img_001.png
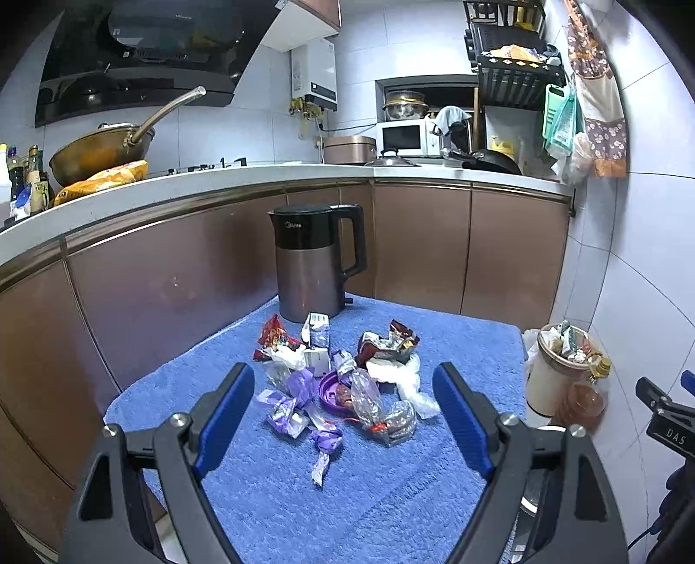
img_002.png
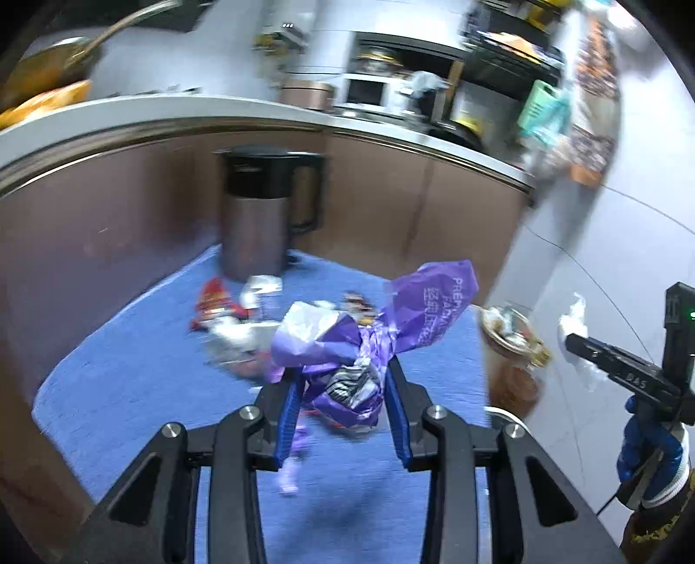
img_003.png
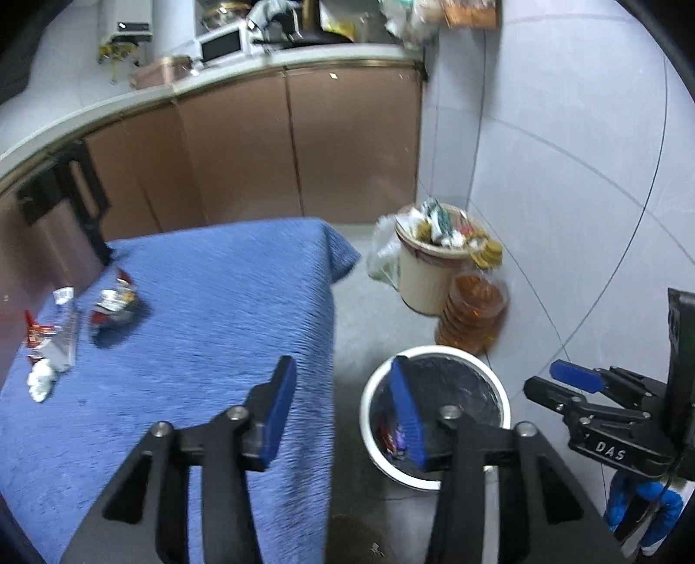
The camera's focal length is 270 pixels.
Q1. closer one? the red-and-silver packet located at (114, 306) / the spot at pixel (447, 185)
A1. the red-and-silver packet located at (114, 306)

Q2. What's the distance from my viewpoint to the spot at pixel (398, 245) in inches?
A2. 32.9 inches

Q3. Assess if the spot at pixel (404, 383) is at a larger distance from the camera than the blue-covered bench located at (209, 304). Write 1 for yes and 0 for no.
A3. 0

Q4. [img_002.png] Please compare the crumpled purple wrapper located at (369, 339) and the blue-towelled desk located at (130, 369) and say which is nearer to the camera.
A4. the crumpled purple wrapper

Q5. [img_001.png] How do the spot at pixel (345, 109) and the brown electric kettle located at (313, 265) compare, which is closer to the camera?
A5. the brown electric kettle located at (313, 265)

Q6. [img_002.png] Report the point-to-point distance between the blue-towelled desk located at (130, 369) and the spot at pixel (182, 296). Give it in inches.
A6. 6.8 inches

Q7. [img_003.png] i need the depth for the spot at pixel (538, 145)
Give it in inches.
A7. 15.0 inches

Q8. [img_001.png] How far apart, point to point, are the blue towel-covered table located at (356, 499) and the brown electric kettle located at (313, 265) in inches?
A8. 16.7 inches

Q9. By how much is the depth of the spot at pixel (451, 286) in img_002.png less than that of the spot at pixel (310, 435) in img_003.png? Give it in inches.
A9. 2.8 inches

